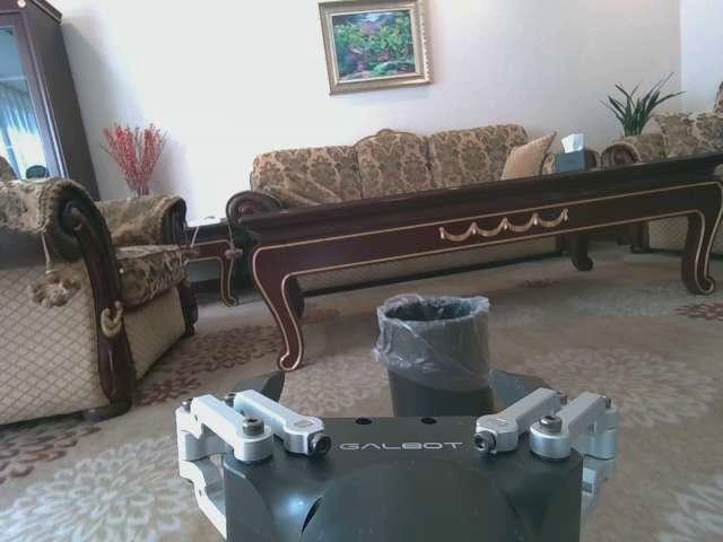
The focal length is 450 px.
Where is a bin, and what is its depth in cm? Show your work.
Position in the image: (434, 352)
Opposite edges: (374, 355), (489, 355)
Span in the image = 489 - 374 = 115 px
Real span: about 22.8 cm
Distance from the camera = focal length * real span / span in the image = 450 * 22.8 / 115 = 89.2 cm
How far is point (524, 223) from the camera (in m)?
1.483
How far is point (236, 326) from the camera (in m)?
2.140
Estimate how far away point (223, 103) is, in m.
3.282
